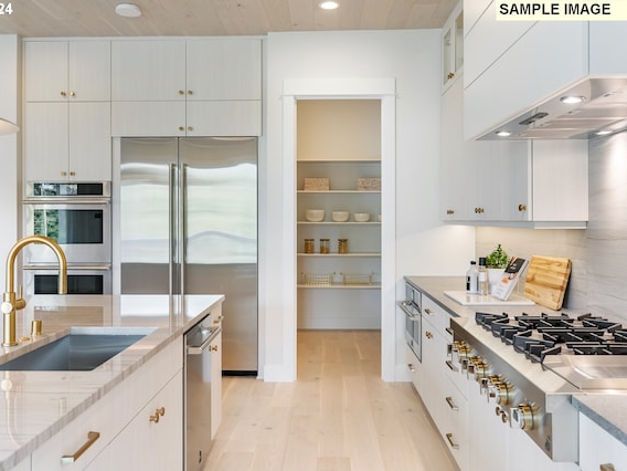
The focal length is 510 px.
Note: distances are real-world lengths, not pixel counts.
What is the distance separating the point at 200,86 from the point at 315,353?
2682 millimetres

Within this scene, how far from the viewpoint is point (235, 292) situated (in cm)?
419

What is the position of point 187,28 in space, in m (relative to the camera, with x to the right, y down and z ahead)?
(-0.99, -1.62, 3.99)

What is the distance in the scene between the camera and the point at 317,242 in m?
6.06

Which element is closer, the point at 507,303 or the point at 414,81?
the point at 507,303

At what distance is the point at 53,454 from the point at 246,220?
315 centimetres

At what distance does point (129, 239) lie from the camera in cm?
421

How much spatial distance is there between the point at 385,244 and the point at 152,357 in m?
2.61

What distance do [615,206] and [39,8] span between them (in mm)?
3833

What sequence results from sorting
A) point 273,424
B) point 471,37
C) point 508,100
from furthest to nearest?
point 273,424, point 471,37, point 508,100

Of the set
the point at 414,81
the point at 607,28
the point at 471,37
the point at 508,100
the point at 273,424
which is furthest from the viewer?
the point at 414,81

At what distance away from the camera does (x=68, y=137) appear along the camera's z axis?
4.26 m

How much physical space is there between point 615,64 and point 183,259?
345 cm

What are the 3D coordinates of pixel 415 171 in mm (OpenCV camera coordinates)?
(816, -507, 4071)

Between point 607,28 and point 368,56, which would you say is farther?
point 368,56

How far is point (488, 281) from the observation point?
297cm

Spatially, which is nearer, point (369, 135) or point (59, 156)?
point (59, 156)

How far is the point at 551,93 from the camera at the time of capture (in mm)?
1514

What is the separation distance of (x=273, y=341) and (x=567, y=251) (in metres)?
2.38

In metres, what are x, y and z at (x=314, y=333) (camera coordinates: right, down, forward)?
(0.01, 1.14, 5.94)

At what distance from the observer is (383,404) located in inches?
141

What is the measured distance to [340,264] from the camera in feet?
20.0

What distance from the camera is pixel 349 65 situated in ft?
13.3
